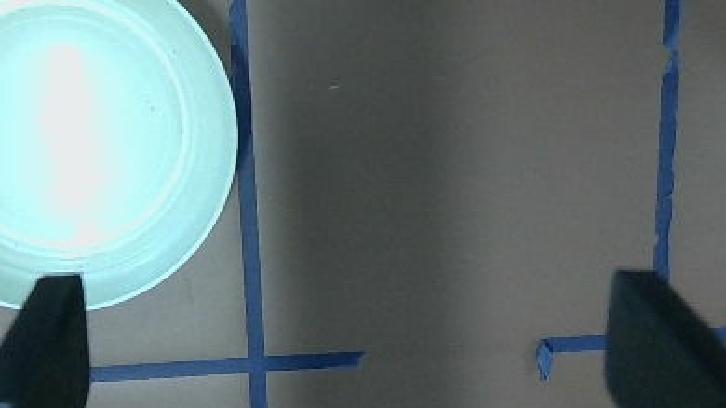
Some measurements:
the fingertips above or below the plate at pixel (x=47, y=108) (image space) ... below
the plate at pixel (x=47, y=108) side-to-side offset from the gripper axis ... left by 0.147 metres
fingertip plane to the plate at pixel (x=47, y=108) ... 0.310 metres
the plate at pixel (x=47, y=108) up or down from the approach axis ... down
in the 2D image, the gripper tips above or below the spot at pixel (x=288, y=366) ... above
